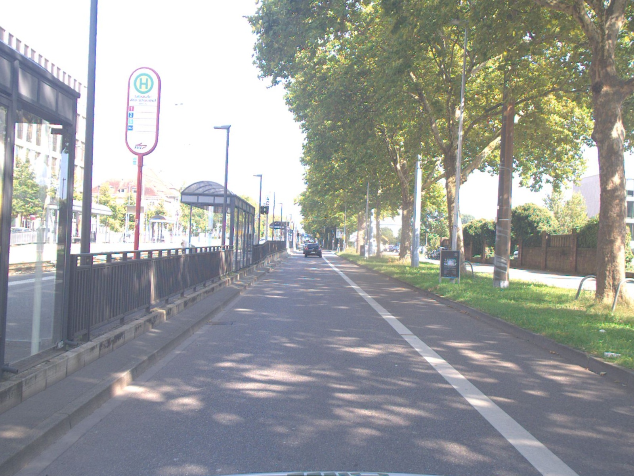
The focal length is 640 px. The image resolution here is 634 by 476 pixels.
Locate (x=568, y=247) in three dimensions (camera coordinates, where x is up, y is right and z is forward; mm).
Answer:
(-540, 15191, 39009)

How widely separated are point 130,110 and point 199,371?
480 centimetres

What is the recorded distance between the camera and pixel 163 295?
10914mm

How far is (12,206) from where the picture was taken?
5181 millimetres

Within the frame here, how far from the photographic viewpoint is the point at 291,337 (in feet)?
34.5

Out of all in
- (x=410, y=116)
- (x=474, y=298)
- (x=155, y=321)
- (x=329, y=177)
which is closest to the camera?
(x=155, y=321)

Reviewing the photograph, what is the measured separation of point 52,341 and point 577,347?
6.80m

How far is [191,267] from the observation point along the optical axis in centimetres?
1356

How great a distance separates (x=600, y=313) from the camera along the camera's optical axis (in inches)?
530

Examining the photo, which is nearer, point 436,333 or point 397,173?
point 436,333

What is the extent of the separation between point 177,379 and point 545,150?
3108 cm

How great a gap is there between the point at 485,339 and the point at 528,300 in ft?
21.0

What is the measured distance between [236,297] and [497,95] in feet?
46.1

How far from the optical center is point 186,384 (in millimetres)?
6974

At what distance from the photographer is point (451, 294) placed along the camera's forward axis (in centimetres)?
1719

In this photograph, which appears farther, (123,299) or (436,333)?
(436,333)

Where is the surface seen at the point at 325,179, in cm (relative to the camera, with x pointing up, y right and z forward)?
(515, 79, 5904)

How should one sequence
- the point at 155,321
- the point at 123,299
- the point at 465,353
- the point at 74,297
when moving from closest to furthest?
the point at 74,297 → the point at 123,299 → the point at 465,353 → the point at 155,321

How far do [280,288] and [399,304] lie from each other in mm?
5626

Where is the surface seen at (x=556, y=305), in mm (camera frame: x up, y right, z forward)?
(-1462, 5466, 14728)

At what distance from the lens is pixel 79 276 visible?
6758 millimetres

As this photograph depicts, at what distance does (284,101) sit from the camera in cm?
4065

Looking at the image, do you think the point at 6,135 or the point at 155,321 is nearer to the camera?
the point at 6,135
